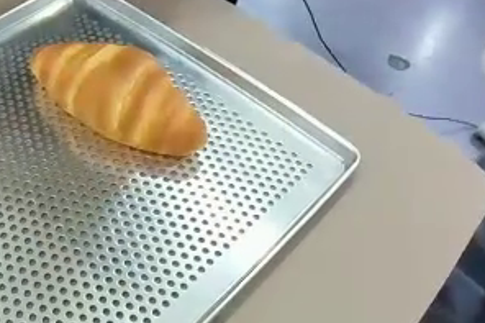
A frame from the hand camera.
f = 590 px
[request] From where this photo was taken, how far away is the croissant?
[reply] ~384 mm
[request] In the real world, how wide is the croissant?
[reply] ~64 mm
